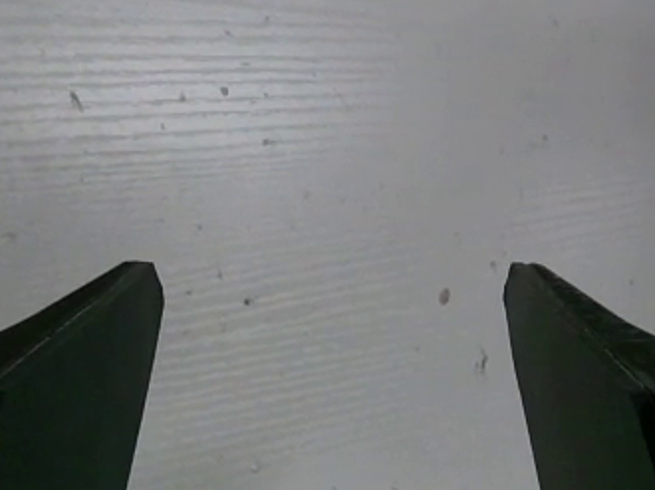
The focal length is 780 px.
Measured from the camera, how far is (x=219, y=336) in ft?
0.729

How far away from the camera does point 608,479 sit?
0.294 feet

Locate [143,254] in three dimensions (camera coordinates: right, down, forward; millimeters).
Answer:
(-50, 2, 215)

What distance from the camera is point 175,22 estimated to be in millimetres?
227

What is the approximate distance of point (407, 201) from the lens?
259mm

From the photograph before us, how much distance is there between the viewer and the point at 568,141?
300 mm

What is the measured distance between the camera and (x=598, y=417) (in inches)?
3.63

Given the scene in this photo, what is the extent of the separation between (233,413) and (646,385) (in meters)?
0.153

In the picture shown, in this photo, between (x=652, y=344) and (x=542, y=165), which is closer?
(x=652, y=344)

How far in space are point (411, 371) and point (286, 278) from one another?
0.053m

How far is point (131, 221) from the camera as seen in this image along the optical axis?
0.703 ft

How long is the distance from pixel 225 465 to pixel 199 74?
4.40 inches

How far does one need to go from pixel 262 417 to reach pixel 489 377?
84mm

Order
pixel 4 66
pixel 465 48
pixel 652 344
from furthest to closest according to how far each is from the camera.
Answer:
1. pixel 465 48
2. pixel 4 66
3. pixel 652 344

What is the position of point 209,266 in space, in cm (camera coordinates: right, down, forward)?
(-3.3, 0.6, 22.3)

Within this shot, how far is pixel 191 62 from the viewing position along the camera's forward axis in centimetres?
22.8

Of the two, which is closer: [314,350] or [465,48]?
[314,350]

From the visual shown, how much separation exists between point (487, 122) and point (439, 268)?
0.060 m

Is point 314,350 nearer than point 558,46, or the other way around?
point 314,350

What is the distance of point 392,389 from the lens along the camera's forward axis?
247mm

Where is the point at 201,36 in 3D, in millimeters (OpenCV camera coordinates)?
(-38, -62, 230)

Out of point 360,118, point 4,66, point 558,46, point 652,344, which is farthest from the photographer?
point 558,46

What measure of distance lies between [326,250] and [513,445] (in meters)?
0.096
